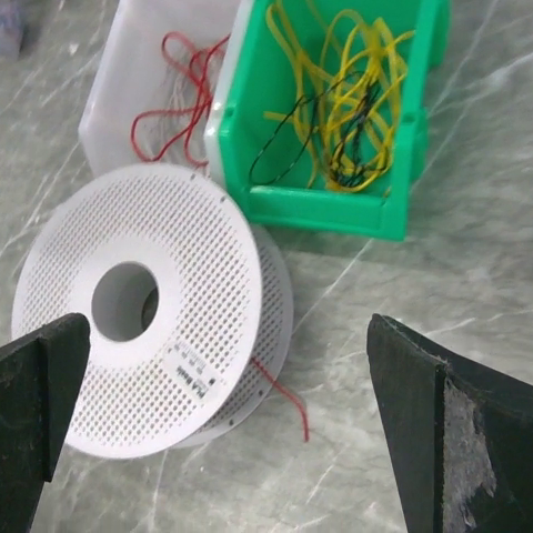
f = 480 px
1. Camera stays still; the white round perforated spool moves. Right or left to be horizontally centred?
right
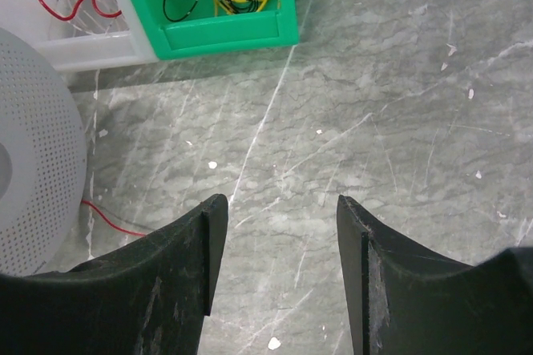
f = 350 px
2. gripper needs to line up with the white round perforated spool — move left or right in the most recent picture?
left
